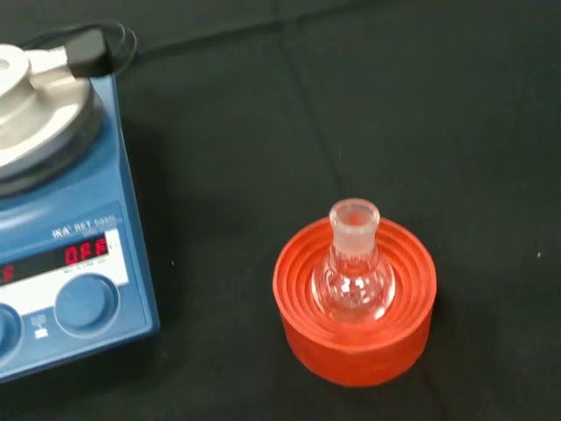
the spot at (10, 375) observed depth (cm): 32.8
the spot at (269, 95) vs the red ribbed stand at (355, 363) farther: spot at (269, 95)
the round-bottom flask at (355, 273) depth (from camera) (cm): 30.2
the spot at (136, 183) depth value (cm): 46.1
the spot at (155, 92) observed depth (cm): 54.3
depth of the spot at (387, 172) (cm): 43.2
